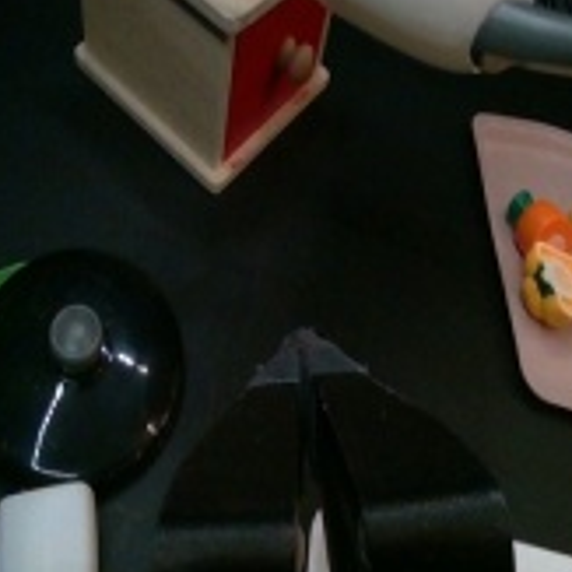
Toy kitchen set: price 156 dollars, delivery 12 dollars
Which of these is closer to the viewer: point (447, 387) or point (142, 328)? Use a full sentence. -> Of point (447, 387) and point (142, 328), the camera is closer to point (142, 328).
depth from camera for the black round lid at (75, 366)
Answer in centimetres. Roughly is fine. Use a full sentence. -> The black round lid at (75, 366) appears at a camera distance of 28 cm.
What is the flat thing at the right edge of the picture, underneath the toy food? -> A pink tray
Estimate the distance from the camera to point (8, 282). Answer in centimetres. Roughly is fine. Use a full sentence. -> As far as I can tell, point (8, 282) is 31 cm from the camera.
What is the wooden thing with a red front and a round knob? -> A small wooden box
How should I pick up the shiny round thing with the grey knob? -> Grip it by the grey knob and lift it straight up.
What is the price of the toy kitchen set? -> 156 dollars
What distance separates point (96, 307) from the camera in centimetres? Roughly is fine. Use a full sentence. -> From where the picture was taken, point (96, 307) is about 31 cm away.
